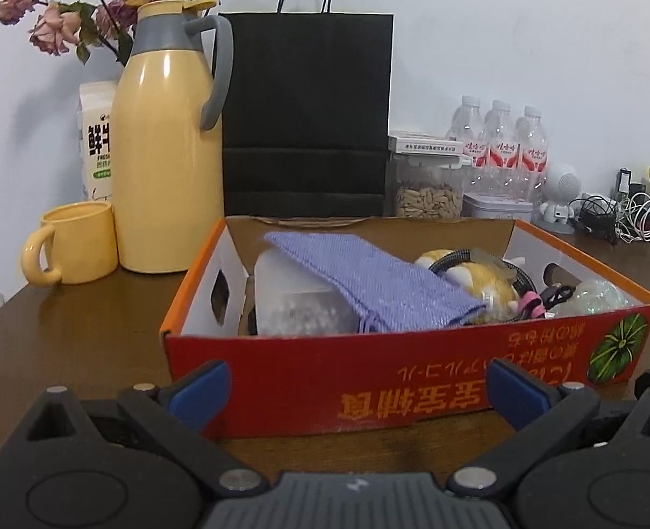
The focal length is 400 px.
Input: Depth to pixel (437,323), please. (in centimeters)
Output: About 22.4 centimeters
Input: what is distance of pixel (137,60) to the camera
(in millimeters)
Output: About 370 millimeters
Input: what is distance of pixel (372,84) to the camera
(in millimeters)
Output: About 514 millimeters
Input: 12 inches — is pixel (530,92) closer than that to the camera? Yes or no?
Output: No
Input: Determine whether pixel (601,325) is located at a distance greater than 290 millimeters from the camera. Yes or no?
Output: No
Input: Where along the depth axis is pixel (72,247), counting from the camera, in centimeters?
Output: About 38.7 centimeters
